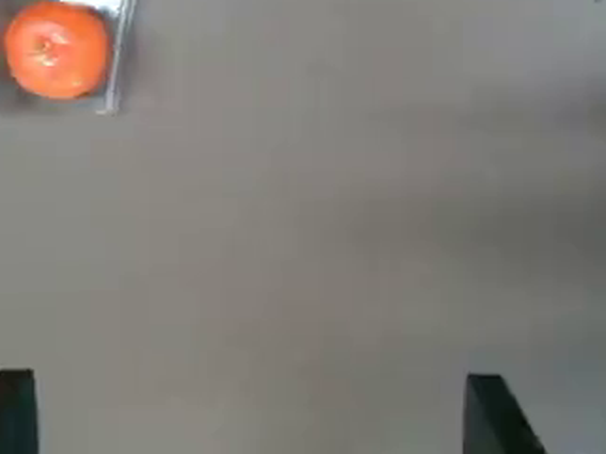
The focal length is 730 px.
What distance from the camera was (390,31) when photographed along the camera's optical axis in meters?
0.603

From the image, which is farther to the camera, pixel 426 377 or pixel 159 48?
pixel 426 377

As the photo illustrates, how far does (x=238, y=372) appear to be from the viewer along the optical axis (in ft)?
2.205

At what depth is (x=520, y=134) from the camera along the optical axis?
62.8 centimetres

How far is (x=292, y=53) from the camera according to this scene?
0.606m

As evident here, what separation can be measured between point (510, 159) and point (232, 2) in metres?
0.274

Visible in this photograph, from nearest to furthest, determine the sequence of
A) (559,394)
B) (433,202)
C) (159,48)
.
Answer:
(159,48)
(433,202)
(559,394)

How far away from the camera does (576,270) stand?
658mm

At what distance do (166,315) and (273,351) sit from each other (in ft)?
0.330

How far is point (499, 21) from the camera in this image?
0.604 metres

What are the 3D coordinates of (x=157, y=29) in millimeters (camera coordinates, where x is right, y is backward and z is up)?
(-122, -597, 166)

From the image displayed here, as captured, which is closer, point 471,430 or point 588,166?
point 471,430

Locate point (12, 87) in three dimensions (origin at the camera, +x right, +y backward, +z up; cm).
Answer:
(-24.6, -60.3, 11.8)

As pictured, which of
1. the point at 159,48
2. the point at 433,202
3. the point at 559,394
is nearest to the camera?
the point at 159,48

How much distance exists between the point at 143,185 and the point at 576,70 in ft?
1.261

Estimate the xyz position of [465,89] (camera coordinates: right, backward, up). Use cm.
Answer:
(13.9, -61.7, 11.8)

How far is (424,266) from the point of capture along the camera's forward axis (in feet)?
2.144

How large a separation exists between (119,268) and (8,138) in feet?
0.482

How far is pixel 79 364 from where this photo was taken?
666mm

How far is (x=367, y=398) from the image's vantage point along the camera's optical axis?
0.682 metres

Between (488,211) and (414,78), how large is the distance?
5.29 inches

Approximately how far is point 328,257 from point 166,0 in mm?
260

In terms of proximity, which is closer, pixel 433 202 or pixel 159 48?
pixel 159 48
